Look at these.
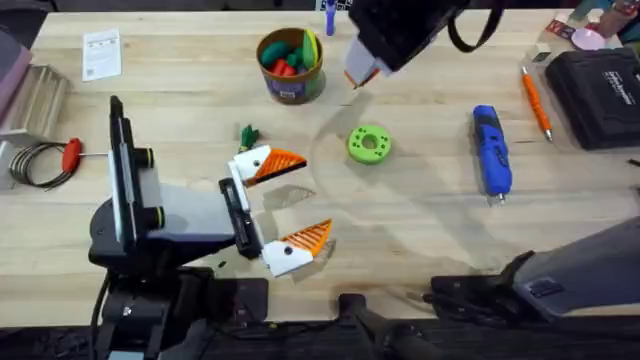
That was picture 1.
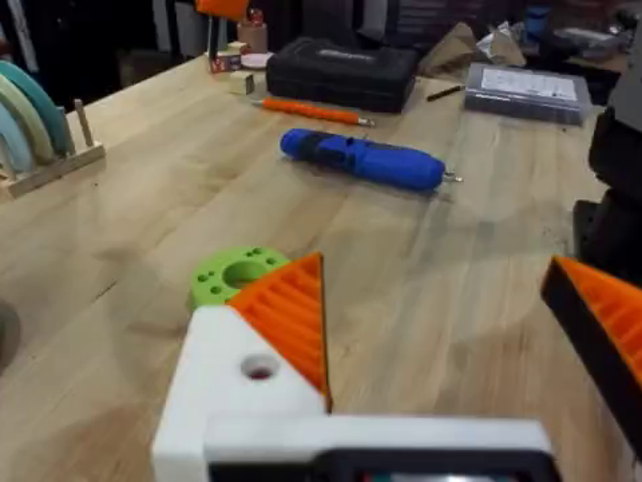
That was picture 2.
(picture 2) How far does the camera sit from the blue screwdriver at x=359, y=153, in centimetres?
57.0
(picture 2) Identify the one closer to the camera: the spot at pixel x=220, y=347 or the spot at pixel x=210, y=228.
spot at pixel x=220, y=347
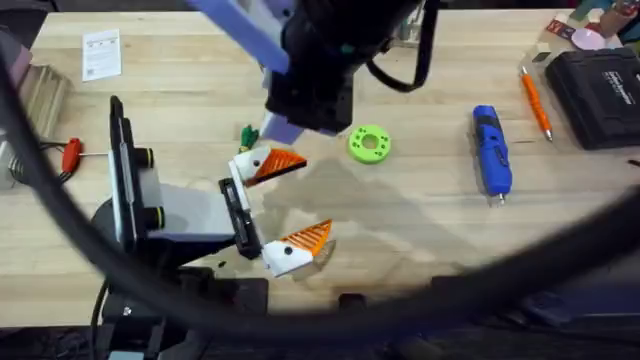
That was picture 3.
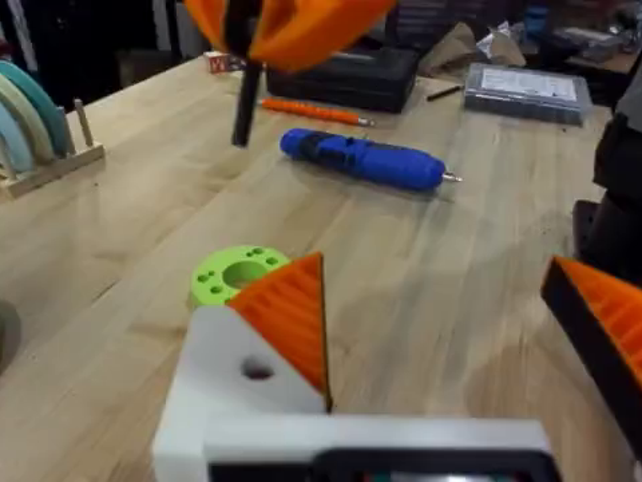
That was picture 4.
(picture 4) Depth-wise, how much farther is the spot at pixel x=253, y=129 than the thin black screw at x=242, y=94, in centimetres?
58.3
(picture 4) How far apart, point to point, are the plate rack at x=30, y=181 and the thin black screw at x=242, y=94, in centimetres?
51.5
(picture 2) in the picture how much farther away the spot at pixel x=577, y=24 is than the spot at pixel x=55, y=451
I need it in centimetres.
112.1
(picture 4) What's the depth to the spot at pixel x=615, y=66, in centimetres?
116.4
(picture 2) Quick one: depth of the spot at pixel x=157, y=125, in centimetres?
69.8
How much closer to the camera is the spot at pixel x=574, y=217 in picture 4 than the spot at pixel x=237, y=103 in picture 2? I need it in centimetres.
24.8
